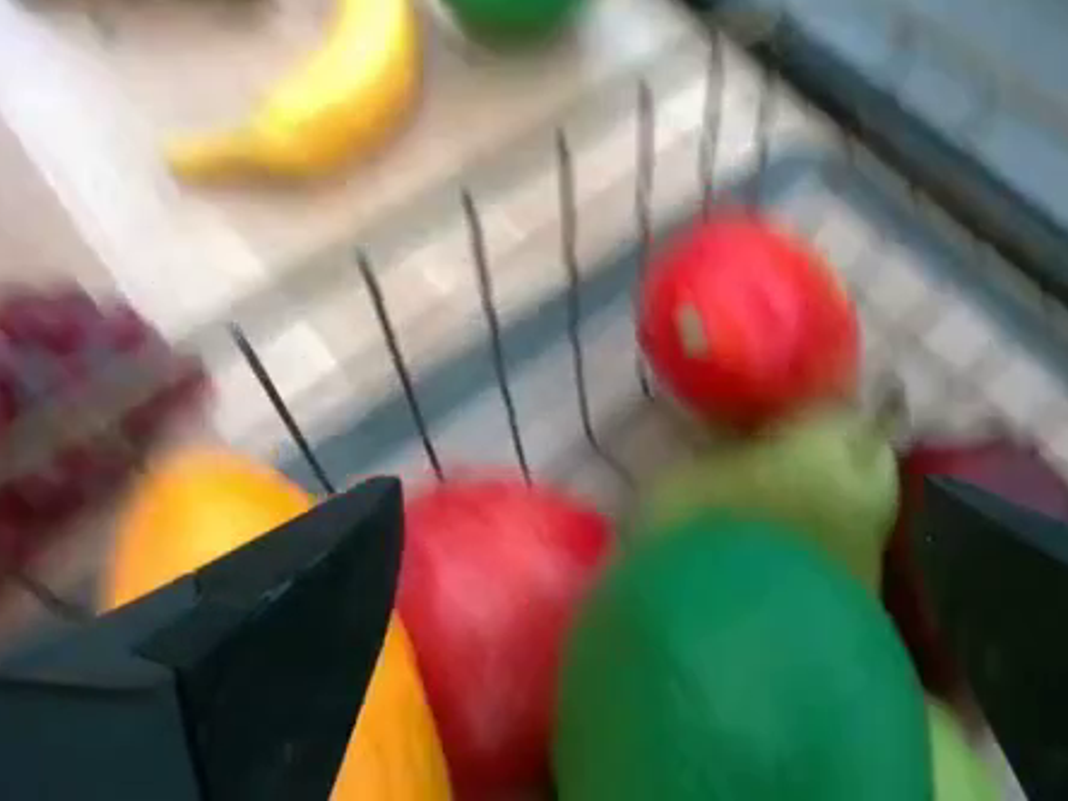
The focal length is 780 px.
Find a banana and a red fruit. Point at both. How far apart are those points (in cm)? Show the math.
Banana: at (333, 111), depth ≈ 30.9 cm
Red fruit: at (751, 328), depth ≈ 19.4 cm
Offset in the image plane ≈ 16.9 cm
Depth offset = 30.9 − 19.4 = 11.5 cm
Distance = √(offset in the image plane² + depth offset²) = √(16.9² + 11.5²) = 20.4 cm
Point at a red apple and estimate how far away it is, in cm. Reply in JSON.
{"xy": [997, 463], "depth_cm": 20.9}
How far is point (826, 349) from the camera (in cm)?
20.0
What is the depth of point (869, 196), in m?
0.35
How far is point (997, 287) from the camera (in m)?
0.33
